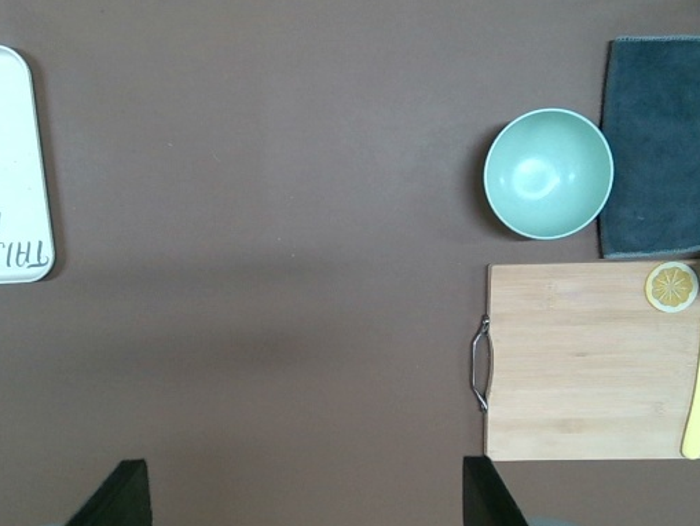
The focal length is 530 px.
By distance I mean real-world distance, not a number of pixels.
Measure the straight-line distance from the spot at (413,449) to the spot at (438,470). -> About 41 mm
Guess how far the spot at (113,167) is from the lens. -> About 607 mm
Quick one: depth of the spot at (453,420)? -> About 637 mm
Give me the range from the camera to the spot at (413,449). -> About 643 mm
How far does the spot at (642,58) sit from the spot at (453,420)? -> About 458 mm
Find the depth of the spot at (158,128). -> About 601 mm
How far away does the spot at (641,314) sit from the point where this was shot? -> About 609 mm
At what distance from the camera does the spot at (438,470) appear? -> About 646 mm
